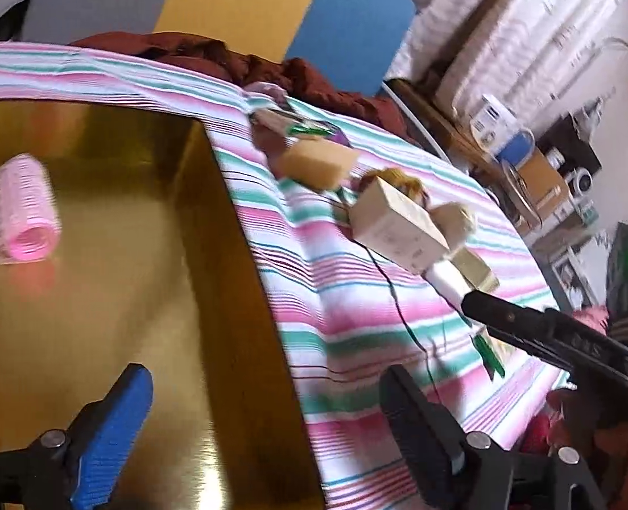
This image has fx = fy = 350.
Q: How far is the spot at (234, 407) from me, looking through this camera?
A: 17.8 cm
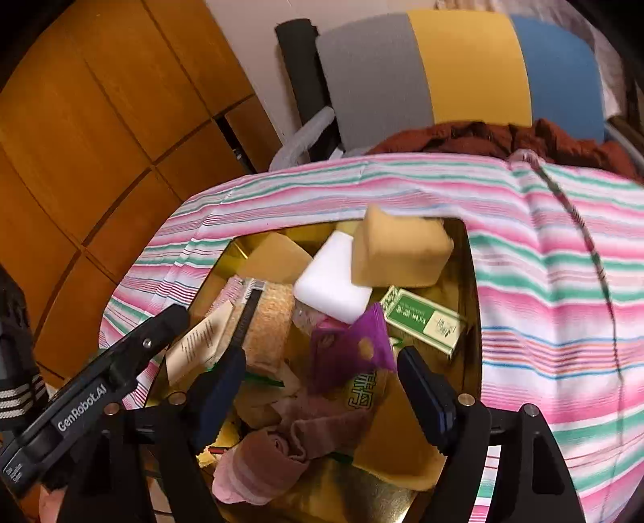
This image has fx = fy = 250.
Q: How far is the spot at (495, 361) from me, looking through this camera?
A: 15.1 cm
